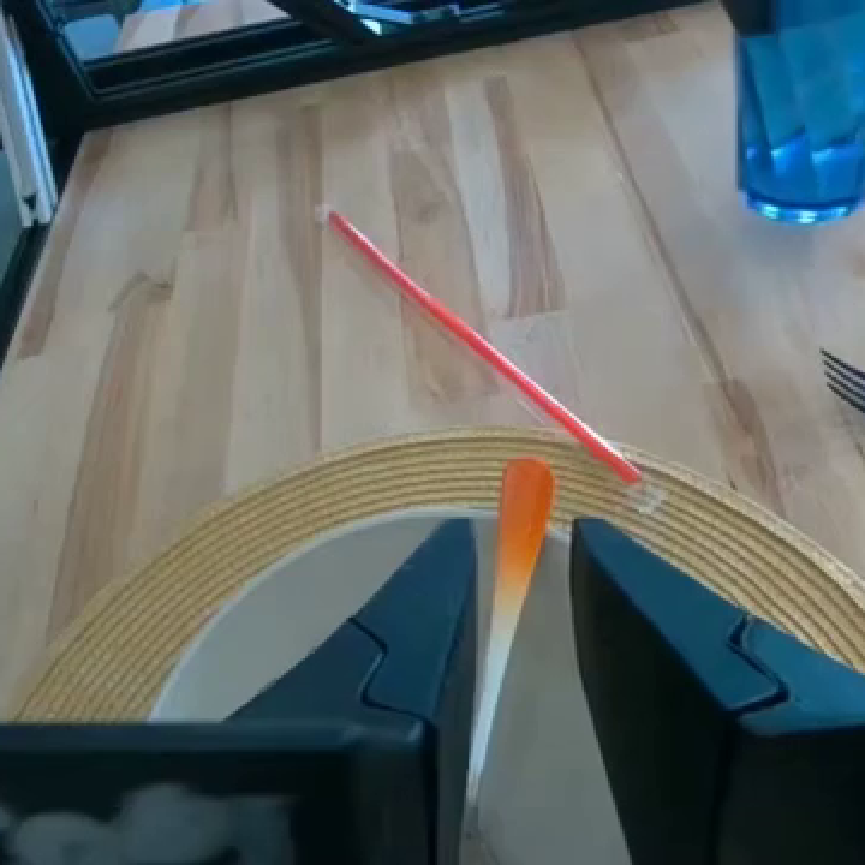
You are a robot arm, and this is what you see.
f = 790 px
### If you edit the photo so the orange-handled utensil seen at (529, 479) and the blue cup seen at (830, 63) trade places, would the blue cup seen at (830, 63) then be on the right or left of the orange-handled utensil seen at (529, 479)?
A) left
B) right
A

### To push the orange-handled utensil seen at (529, 479) toward the blue cup seen at (830, 63), should I put my hand on the right or left side of the orange-handled utensil seen at (529, 479), as seen from the camera?
A) right
B) left
B

